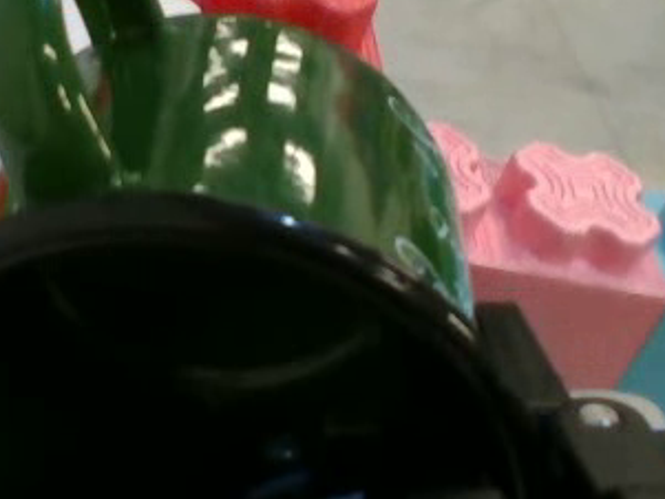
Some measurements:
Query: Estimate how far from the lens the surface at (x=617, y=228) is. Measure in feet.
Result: Approximately 3.8 ft.
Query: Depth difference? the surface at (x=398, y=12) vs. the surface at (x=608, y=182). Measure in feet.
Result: Approximately 3.0 ft.
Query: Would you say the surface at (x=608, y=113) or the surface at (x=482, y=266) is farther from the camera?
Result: The surface at (x=608, y=113).
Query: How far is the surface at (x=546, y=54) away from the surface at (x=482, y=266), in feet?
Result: Approximately 3.6 ft.
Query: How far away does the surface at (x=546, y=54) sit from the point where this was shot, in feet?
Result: Approximately 7.1 ft.
